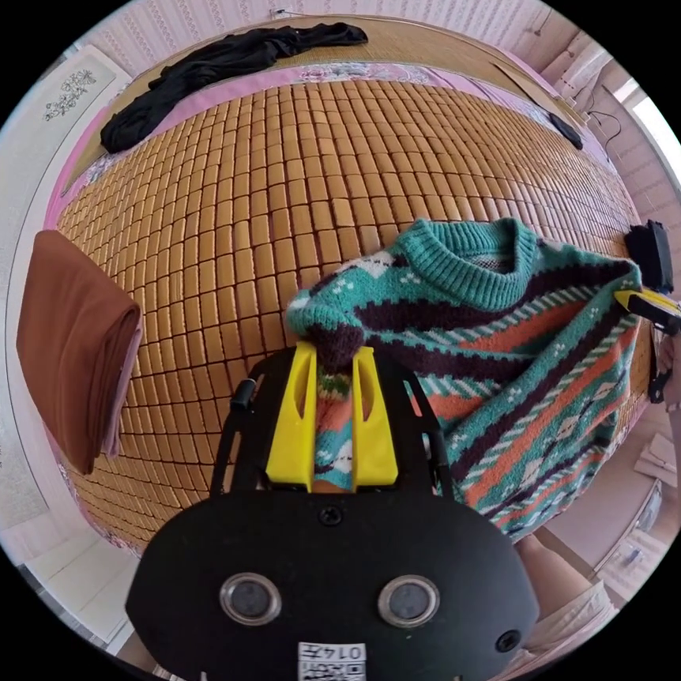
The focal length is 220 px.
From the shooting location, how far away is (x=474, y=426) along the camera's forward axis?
202mm

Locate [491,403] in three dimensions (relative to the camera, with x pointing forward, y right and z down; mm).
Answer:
(205, 166, 69)

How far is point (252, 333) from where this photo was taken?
0.23 m

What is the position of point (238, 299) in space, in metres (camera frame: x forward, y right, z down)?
(0.230, -0.114, -0.046)

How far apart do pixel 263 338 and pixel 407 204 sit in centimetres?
23.6

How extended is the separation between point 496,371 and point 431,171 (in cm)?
27.7

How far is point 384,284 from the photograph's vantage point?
0.680 ft

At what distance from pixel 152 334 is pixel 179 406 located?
101 mm

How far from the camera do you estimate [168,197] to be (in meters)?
0.23

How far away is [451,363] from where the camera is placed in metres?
0.22

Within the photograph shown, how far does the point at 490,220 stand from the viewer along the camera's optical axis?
24.3 centimetres

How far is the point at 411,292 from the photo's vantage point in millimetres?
209

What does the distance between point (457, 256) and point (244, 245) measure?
245mm

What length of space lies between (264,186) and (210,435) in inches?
12.46

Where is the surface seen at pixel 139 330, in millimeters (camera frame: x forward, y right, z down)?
(212, -256, -12)

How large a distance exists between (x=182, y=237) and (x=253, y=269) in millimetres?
124

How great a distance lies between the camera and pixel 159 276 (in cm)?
22.8

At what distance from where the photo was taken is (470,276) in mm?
194
